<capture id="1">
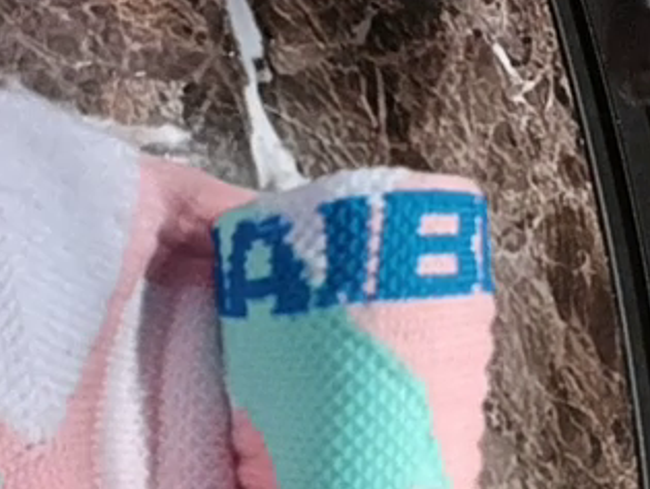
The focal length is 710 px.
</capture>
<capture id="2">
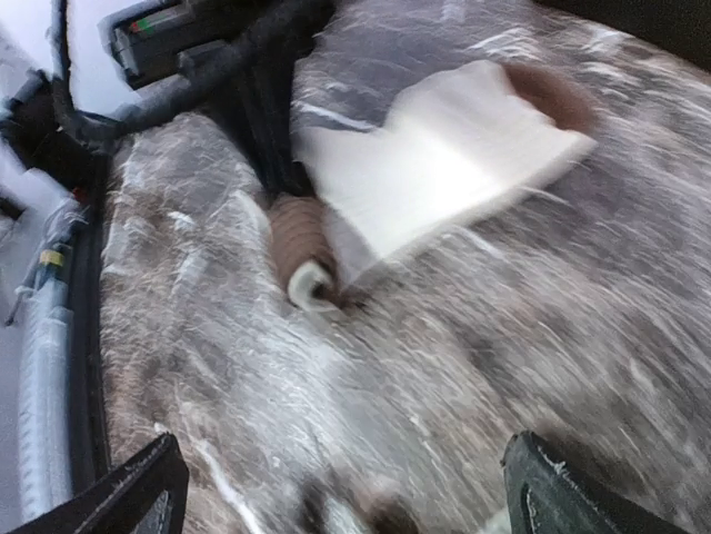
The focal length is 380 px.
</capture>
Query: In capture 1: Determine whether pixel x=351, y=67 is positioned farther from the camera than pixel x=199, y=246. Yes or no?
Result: Yes.
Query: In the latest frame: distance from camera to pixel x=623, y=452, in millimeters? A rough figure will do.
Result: Pixel x=623, y=452 sits about 81mm away.
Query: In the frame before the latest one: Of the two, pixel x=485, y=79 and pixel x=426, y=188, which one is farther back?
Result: pixel x=485, y=79
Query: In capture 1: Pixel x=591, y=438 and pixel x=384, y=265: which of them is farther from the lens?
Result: That would be pixel x=591, y=438.
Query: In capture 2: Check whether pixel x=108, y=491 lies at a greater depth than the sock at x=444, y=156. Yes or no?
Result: No.
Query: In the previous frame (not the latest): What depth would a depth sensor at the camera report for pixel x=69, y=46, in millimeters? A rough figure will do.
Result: Approximately 101mm.
